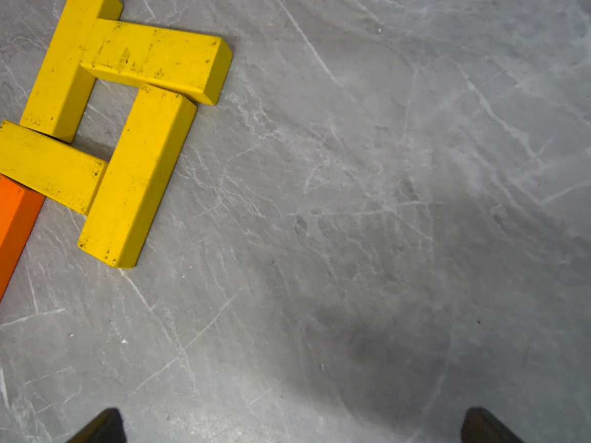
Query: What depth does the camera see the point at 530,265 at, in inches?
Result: 5.4 inches
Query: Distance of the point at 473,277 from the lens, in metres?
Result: 0.142 metres
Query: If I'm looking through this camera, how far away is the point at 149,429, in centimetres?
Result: 16.9 centimetres
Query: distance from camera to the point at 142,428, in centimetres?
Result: 17.1 centimetres
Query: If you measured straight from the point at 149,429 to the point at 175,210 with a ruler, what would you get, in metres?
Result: 0.104 metres
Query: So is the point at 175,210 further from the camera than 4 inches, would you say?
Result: yes
